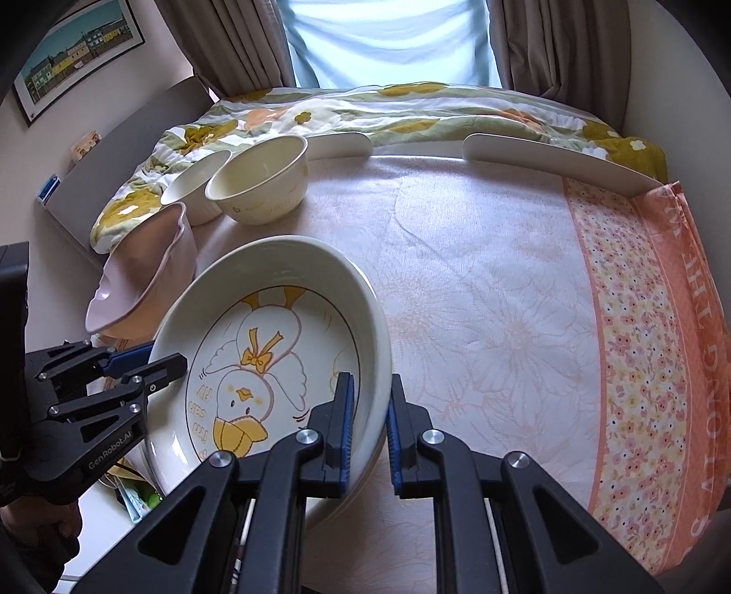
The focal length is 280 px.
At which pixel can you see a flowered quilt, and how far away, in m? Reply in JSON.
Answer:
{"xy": [411, 109], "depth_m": 0.729}

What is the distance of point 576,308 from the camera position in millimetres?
160

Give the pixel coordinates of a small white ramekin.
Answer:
[197, 183]

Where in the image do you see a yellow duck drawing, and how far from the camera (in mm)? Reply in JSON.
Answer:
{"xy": [269, 365], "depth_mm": 154}

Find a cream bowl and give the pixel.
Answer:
[260, 183]

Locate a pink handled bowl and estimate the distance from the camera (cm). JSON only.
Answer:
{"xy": [141, 278], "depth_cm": 27.2}

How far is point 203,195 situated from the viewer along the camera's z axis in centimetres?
26.2

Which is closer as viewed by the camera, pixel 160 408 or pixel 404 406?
pixel 404 406

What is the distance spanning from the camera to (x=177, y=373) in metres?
0.157

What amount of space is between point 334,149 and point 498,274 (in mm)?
234

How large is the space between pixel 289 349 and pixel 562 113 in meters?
1.093

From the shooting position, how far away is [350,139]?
276mm

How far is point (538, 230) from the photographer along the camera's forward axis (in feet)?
0.656

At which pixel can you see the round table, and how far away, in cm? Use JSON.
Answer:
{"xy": [480, 296], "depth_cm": 18.1}

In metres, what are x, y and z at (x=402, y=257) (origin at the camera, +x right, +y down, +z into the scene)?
(0.028, -0.041, 0.211)

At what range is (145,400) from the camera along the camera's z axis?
0.119 meters

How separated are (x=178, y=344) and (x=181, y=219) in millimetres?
126

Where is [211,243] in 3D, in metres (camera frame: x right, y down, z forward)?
(-0.176, -0.076, 0.277)

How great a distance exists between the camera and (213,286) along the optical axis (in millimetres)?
176

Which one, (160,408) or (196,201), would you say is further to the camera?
(196,201)

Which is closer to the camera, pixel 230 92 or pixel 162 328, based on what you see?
pixel 162 328

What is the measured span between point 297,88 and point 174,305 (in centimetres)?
146.9

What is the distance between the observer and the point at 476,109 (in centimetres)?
65.3
